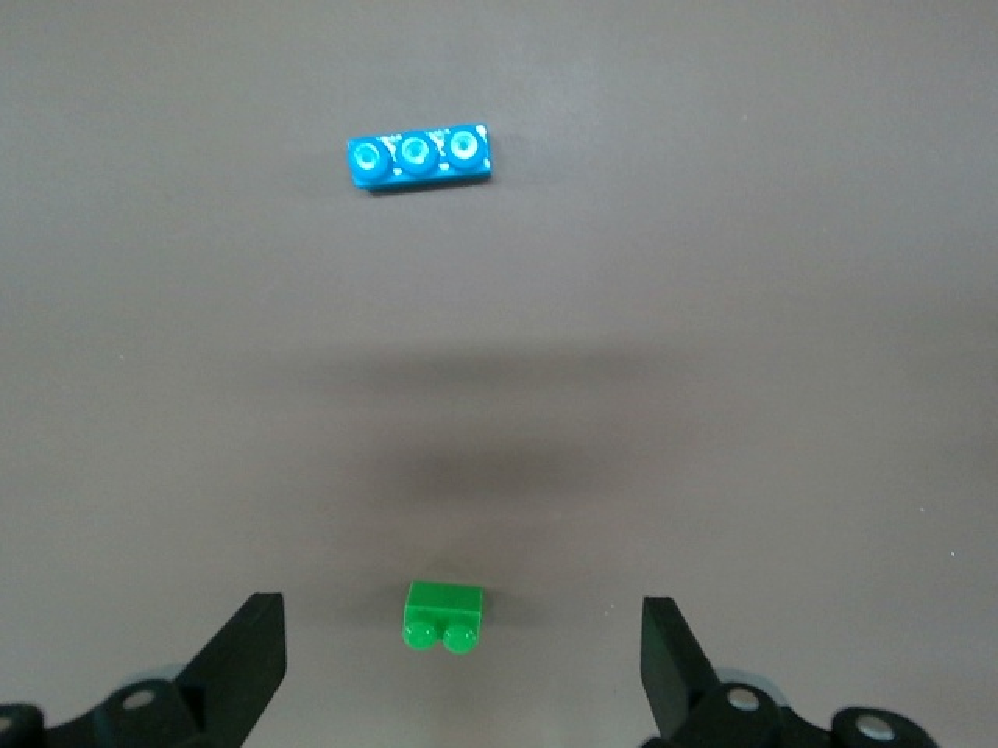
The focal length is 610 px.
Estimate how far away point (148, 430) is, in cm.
49.1
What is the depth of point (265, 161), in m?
0.441
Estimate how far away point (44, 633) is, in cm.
53.8
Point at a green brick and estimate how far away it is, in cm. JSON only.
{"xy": [443, 616], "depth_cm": 48.8}
